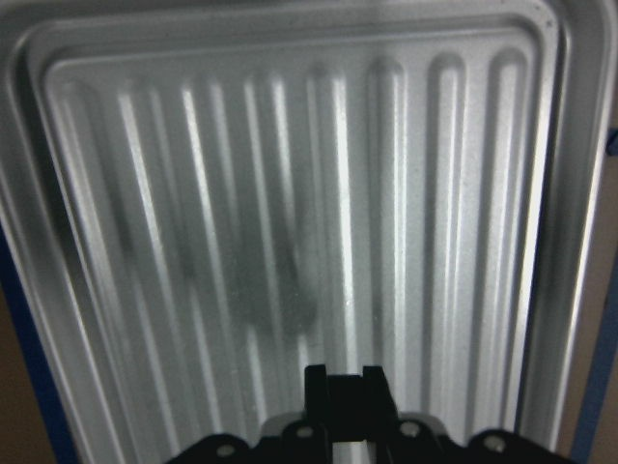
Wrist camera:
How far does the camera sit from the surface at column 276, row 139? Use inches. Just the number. 6.8
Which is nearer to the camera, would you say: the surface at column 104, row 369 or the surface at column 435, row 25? surface at column 435, row 25
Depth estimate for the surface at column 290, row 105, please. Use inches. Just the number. 6.6
